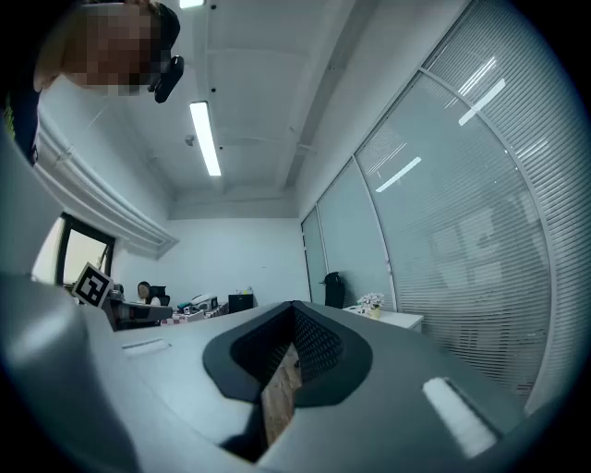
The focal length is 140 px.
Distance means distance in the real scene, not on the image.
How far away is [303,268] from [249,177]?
2469 millimetres

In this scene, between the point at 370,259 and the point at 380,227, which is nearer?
the point at 380,227

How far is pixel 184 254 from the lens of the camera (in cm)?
243.4

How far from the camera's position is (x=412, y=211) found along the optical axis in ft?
2.811

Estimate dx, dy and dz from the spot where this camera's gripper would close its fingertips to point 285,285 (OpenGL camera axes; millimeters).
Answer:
(-186, -1012, -2686)

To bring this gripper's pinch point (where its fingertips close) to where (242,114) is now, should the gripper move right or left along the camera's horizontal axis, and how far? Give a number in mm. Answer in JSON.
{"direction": "left", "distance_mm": 826}

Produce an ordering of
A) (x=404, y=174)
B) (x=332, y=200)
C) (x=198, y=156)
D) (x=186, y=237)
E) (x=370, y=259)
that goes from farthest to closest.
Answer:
(x=186, y=237) → (x=198, y=156) → (x=332, y=200) → (x=370, y=259) → (x=404, y=174)

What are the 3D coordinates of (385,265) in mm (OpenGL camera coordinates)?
(817, -280, -1117)

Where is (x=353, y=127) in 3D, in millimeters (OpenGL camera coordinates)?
(686, 1272, -1334)

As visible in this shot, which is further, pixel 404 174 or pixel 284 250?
pixel 284 250

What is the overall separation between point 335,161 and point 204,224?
111.41 inches

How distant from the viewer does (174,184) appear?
257.6 cm

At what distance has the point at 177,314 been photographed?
1221mm

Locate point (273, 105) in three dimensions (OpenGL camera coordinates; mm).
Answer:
(-331, 2008, -1697)

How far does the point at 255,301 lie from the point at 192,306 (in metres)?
1.251

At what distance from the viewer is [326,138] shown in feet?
6.323

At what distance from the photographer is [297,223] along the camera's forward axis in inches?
130.29

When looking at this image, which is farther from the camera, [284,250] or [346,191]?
[284,250]

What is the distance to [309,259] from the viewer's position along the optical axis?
284.0 centimetres

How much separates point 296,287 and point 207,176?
3150mm

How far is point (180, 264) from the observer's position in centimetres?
235.1

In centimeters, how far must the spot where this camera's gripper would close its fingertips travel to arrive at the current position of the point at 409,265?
119.2

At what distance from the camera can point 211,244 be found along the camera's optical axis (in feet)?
8.688

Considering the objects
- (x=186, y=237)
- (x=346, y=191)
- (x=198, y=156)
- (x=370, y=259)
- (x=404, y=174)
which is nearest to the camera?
(x=404, y=174)

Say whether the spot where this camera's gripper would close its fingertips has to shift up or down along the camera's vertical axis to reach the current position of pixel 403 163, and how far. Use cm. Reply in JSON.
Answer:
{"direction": "up", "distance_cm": 62.4}

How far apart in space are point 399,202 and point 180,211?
3.966 m

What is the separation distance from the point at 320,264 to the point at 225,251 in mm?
1909
